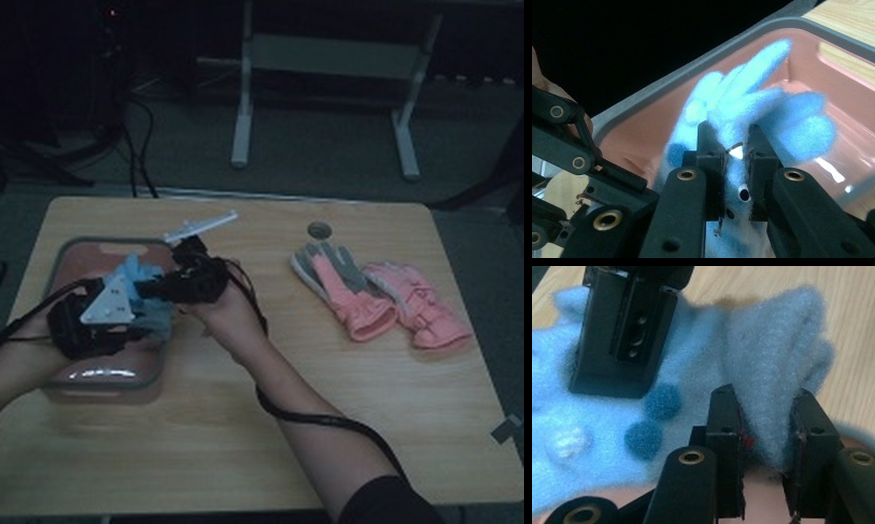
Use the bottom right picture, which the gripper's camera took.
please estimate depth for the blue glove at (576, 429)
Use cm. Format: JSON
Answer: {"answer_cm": 12.7}
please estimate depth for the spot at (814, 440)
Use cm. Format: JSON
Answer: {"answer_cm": 6.9}
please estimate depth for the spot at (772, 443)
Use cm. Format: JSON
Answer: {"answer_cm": 8.3}
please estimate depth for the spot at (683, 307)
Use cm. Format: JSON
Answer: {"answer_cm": 13.4}
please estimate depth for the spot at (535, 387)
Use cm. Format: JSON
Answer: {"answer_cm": 12.1}
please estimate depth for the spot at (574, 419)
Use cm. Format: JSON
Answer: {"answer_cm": 12.8}
